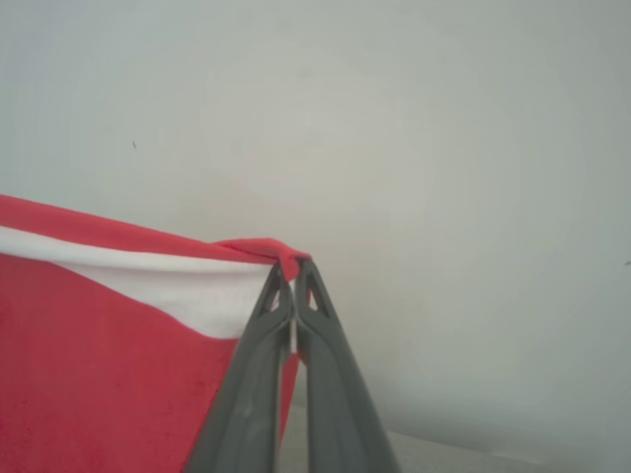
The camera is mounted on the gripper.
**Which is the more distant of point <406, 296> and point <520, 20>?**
Point <406, 296>

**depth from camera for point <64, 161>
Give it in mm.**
~450 mm

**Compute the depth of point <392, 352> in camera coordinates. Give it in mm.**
~439 mm

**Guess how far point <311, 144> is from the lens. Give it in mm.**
~358 mm

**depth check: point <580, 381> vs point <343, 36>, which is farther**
Point <580, 381>

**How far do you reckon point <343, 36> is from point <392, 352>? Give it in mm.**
~382 mm

